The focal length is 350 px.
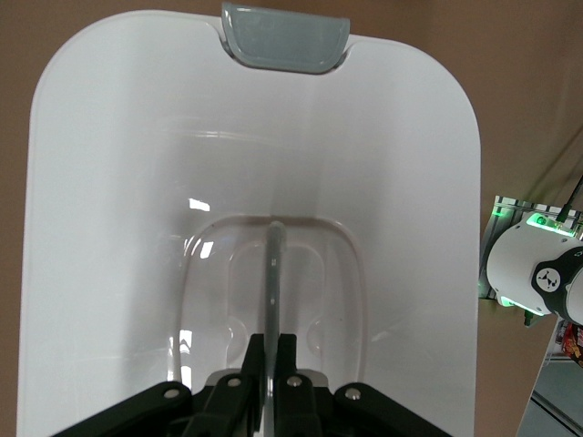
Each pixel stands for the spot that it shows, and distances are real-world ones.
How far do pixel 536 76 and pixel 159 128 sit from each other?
0.599 m

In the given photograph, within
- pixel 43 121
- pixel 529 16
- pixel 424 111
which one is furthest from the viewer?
pixel 529 16

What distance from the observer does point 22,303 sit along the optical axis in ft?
0.528

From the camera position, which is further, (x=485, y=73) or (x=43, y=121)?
(x=485, y=73)

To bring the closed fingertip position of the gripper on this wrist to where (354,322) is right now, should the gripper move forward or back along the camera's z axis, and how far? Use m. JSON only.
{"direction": "forward", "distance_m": 0.038}

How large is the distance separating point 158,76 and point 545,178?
2.139 ft

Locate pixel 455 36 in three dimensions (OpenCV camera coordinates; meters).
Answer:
(0.223, -0.258, 0.487)

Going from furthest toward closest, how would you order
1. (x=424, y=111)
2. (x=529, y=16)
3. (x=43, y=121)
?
1. (x=529, y=16)
2. (x=424, y=111)
3. (x=43, y=121)

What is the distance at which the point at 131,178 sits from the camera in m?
0.180

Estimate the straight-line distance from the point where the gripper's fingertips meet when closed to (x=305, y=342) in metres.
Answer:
0.037

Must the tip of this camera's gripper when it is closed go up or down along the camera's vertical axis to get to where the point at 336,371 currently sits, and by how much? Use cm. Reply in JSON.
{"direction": "down", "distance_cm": 2.3}

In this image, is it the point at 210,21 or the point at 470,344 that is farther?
the point at 470,344

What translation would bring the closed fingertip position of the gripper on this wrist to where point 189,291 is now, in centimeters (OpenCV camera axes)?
(-4.6, -2.5, 2.5)

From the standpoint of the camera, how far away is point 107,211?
0.581ft

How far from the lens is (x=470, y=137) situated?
7.65 inches

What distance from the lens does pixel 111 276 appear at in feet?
0.586

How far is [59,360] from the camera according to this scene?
168 millimetres

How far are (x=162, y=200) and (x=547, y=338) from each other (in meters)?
0.772

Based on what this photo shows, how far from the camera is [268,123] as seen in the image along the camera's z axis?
0.185m

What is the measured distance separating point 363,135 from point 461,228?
7.8 cm

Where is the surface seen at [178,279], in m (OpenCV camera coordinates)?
(-0.062, 0.031, 0.188)

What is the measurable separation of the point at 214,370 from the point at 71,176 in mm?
122

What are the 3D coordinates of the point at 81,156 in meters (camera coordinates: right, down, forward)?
(-0.103, -0.032, 0.169)

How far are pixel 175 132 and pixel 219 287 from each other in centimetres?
8.4

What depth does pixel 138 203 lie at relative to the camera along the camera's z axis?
18.2cm

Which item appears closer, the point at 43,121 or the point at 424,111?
the point at 43,121

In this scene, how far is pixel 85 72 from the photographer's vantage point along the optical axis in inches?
6.44
